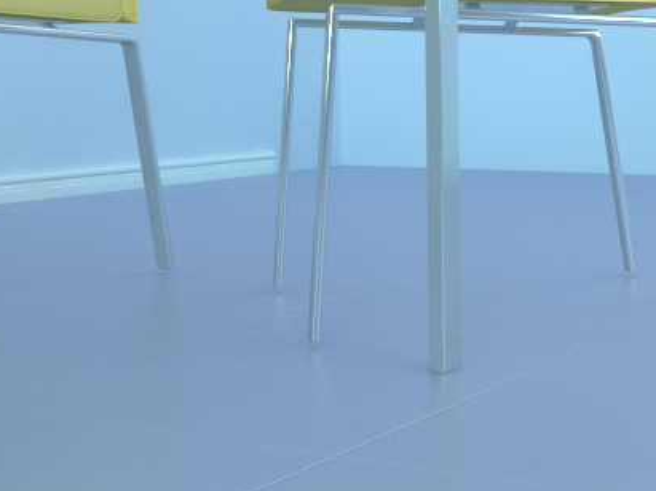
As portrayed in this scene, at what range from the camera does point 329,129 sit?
135cm

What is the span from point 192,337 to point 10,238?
1013 millimetres

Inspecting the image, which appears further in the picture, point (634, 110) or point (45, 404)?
point (634, 110)

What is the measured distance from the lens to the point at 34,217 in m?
2.72

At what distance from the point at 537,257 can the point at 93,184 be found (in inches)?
59.6

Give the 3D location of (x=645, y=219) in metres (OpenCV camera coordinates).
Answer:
(0.56, -0.05, 2.46)

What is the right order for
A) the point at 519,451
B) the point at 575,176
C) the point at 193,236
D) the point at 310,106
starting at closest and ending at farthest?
the point at 519,451 < the point at 193,236 < the point at 575,176 < the point at 310,106

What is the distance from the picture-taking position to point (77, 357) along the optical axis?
4.46 ft

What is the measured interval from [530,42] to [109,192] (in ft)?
3.85

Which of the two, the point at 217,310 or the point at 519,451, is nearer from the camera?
the point at 519,451

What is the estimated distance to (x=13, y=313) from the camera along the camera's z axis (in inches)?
64.0

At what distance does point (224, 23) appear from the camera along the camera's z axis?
362cm

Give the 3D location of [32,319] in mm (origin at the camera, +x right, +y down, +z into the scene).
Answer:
(-318, 80, 1578)

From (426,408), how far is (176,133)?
246 cm

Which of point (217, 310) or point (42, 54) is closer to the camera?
point (217, 310)

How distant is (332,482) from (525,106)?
2.88m

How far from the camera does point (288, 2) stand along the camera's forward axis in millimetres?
1521

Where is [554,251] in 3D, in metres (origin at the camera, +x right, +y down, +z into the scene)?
(0.33, 0.01, 2.05)

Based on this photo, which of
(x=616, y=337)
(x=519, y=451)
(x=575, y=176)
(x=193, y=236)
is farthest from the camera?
(x=575, y=176)

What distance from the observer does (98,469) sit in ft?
3.19

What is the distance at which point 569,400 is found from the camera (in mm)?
1122

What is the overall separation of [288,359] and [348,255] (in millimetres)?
743

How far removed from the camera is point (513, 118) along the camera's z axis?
12.2 feet
